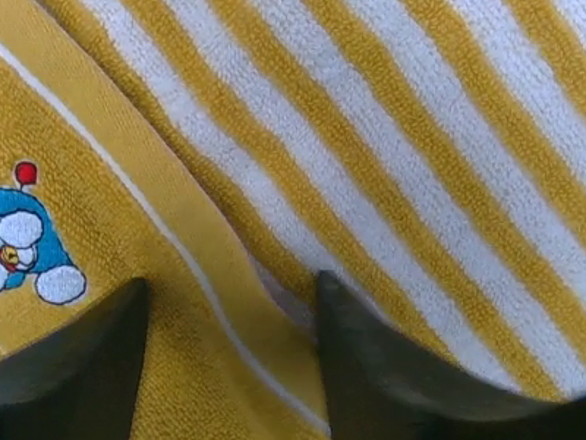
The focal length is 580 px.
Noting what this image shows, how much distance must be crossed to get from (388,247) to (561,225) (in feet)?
0.132

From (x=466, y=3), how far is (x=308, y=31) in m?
0.034

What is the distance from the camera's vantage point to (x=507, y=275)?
14.6cm

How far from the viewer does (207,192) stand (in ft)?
0.472

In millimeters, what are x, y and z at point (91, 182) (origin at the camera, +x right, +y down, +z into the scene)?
(-49, -9, 137)

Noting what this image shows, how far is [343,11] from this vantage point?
12.9cm

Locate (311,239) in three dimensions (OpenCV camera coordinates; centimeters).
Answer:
(0.4, 0.5, 14.6)

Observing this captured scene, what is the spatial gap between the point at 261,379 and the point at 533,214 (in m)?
0.079

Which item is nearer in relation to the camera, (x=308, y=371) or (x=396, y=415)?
(x=396, y=415)

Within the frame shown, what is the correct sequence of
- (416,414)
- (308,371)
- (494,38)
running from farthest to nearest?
(308,371), (494,38), (416,414)

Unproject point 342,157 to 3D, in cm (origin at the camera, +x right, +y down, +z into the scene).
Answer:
(1.1, -1.5, 13.9)

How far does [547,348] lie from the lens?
0.501 ft

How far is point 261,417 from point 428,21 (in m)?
0.108

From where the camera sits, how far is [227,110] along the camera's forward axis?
0.450 feet

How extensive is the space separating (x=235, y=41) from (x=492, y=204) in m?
0.071

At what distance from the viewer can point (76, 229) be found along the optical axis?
0.141 metres

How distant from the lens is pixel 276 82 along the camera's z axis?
13.4 centimetres

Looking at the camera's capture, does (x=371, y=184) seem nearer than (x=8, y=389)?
No

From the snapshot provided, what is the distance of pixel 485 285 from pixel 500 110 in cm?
4.3

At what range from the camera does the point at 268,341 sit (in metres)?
0.151

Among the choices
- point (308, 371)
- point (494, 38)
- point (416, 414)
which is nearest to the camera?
point (416, 414)

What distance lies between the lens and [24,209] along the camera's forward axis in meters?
0.140

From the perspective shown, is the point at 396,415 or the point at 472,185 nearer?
the point at 396,415
